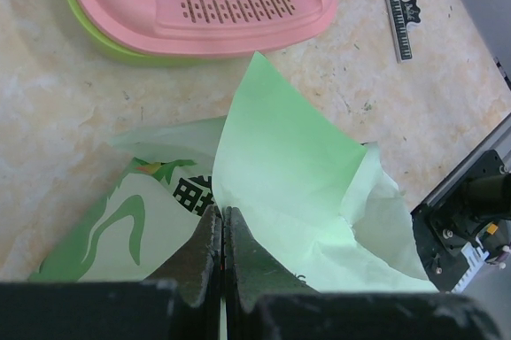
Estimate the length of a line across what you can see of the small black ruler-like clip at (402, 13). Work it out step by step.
Actual span: about 4.7 cm
Endpoints: (389, 16), (420, 10)
Apparent span = sqrt((420 - 389)^2 + (16 - 10)^2) = 32 px
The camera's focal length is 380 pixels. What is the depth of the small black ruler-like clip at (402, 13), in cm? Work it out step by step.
Distance = focal length * actual span / apparent span = 380 * 4.7 / 32 = 55.8 cm
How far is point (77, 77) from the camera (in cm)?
37.8
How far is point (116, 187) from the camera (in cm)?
36.6
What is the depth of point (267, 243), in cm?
18.2
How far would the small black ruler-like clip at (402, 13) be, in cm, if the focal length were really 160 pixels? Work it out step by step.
Distance = focal length * actual span / apparent span = 160 * 4.7 / 32 = 23.5 cm
